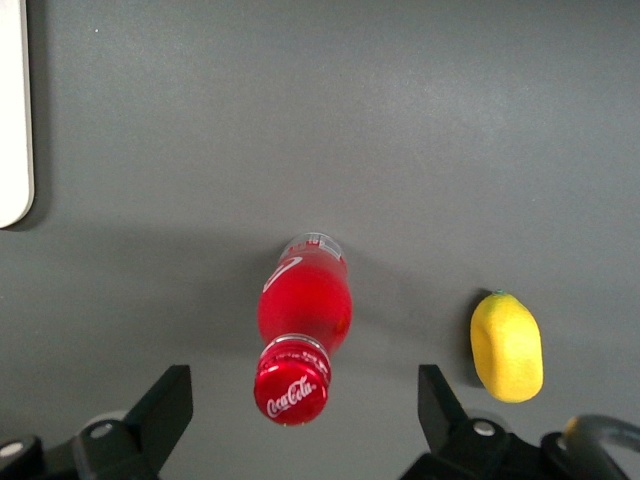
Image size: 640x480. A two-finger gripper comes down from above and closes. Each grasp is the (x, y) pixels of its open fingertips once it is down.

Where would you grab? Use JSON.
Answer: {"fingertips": [[447, 343], [553, 348]]}

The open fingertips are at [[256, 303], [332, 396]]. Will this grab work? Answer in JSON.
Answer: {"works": true}

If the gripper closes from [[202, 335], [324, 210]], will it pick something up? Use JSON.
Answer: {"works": false, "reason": "misses"}

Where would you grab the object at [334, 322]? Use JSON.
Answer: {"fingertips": [[239, 331], [358, 345]]}

